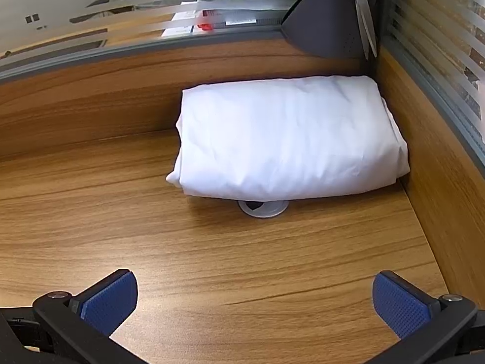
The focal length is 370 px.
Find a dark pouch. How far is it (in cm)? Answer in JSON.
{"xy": [324, 20], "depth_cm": 39.7}
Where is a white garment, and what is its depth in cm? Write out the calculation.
Location: (290, 139)
Edges: (181, 145), (399, 132)
Span in the image = √((399 - 181)² + (145 - 132)²) = 218 px
Physical span ≈ 23.4 cm
Depth = focal length × physical span / span in the image = 370 × 23.4 / 218 = 39.7 cm
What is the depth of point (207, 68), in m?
0.440
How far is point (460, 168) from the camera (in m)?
0.288
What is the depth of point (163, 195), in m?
0.424
